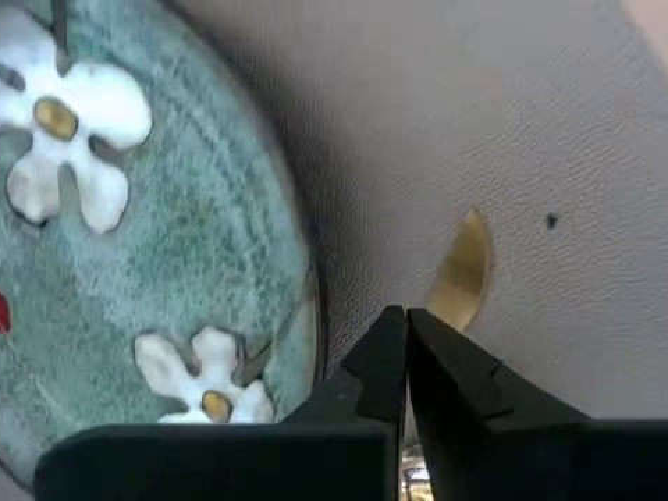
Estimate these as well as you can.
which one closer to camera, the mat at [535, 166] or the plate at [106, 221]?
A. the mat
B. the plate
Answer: A
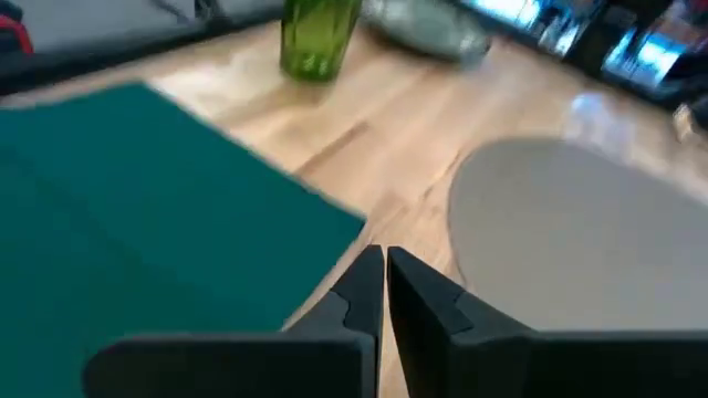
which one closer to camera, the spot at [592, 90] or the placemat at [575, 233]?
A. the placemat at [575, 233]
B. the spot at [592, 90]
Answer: A
